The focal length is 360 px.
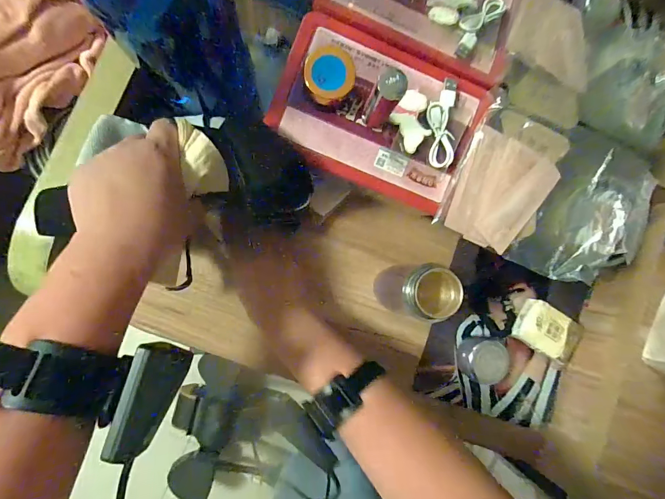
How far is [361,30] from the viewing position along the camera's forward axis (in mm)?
344

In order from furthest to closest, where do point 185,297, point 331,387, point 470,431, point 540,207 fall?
point 470,431 → point 185,297 → point 540,207 → point 331,387

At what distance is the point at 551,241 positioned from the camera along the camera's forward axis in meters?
0.37

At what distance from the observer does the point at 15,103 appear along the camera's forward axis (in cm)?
46.5

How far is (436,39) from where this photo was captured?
1.141ft

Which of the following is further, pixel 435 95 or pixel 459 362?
pixel 459 362

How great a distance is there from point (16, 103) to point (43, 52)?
75 mm

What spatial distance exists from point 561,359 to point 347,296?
284 mm

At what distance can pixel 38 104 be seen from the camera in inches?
18.52

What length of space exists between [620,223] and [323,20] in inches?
13.84

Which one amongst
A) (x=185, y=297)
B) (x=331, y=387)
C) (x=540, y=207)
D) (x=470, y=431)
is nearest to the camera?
(x=331, y=387)

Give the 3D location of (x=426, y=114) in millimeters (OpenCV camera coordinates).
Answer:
(90, -130, 346)

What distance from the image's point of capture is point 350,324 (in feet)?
1.47

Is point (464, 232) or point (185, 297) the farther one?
point (185, 297)

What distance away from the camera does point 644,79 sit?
0.39 meters

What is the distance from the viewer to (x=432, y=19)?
0.35m

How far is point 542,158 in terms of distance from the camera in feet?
1.19

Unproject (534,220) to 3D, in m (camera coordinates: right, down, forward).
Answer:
(0.207, -0.030, 0.370)

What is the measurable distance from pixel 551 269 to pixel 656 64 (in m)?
0.25

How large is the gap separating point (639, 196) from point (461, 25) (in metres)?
0.24

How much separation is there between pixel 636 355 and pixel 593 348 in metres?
0.05

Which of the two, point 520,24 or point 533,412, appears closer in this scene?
point 520,24

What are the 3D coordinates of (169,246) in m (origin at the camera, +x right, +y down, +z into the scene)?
(-0.142, -0.003, 0.313)
